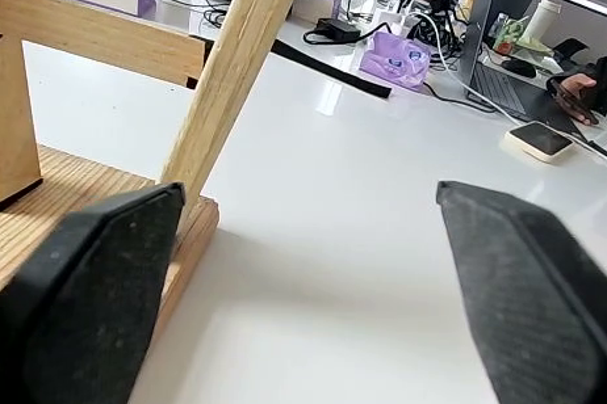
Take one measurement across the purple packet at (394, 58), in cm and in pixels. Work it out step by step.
True span ≈ 10.8 cm
Edges: (369, 48), (427, 71)
Apparent span = √((427 − 369)² + (71 − 48)²) = 62 px
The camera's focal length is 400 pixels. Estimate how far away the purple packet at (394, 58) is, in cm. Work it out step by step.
Distance from the camera = focal length × true span ÷ apparent span = 400 × 10.8 ÷ 62 = 69.7 cm
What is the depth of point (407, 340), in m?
0.263
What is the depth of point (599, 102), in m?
0.961
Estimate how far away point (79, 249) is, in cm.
6.3
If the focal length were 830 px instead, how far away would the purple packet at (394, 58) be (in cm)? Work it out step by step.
Distance from the camera = focal length × true span ÷ apparent span = 830 × 10.8 ÷ 62 = 144.6 cm
